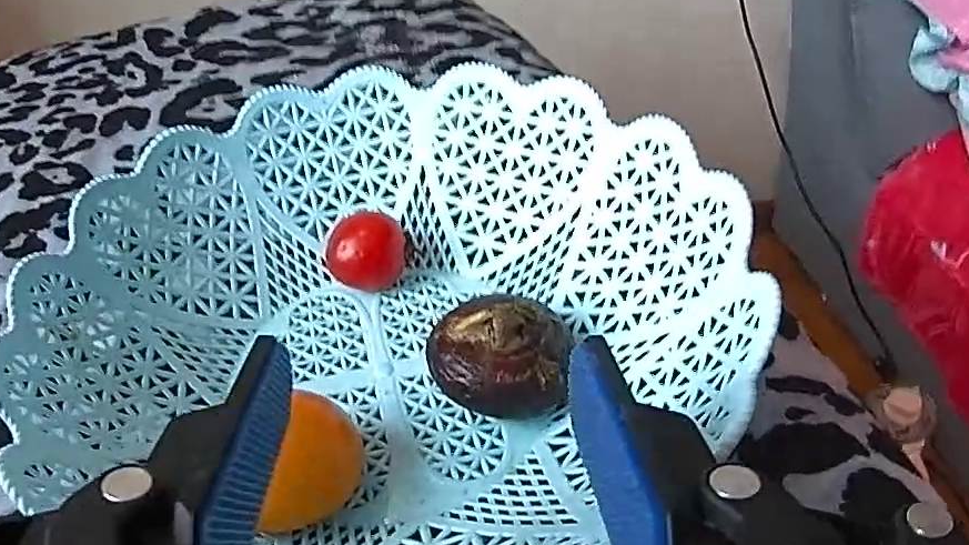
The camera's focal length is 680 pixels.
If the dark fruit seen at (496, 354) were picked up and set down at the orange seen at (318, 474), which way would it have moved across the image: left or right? Left
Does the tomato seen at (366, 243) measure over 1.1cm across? Yep
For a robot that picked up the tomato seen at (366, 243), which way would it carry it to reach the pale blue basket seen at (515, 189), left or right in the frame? Right
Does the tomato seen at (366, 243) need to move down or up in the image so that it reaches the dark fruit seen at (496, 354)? Down
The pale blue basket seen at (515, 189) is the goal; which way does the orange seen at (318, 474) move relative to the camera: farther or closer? Farther
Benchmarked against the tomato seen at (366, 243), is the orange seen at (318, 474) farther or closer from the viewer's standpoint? Closer
